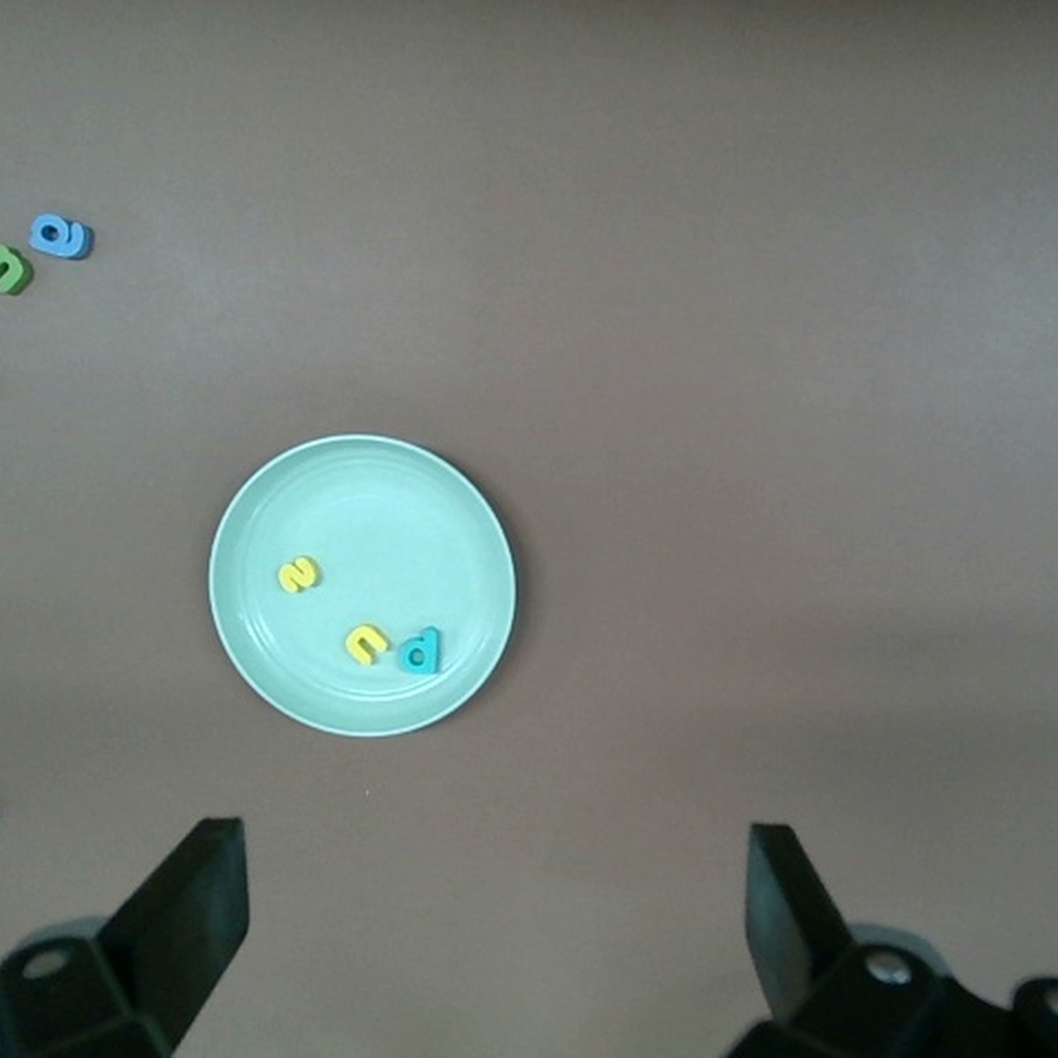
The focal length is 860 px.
- the round mint-green plate z-depth (centimeters): 56.7
- the round mint-green plate span across (centimeters): 19.8
